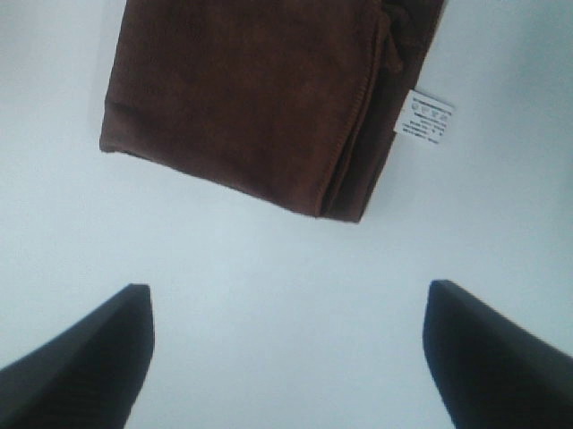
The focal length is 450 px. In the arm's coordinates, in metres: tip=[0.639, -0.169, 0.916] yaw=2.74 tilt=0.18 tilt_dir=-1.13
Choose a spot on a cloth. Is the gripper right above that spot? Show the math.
Cloth: pixel (267, 98)
Spot straight below the gripper: (315, 189)
Error right in the picture ≈ -0.030 m
Error up in the picture ≈ 0.052 m
Picture right, in the arm's axes = (cos(yaw), sin(yaw)) = (cos(2.74), sin(2.74)) = (-0.920, 0.391)
Picture up, in the arm's axes = (-sin(yaw), cos(yaw)) = (-0.391, -0.920)
Move = error right × picture right + error up × picture up = -0.030 × (-0.920, 0.391) + 0.052 × (-0.391, -0.920) = (0.007, -0.060) m
New position = tip + move = (0.639, -0.169) + (0.007, -0.060) = (0.646, -0.229) m
Distance to move = √(0.007² + (-0.060)²) = 0.060 m
Lined up (within 0.02 m)? 0.060 ≥ 0.02, so no
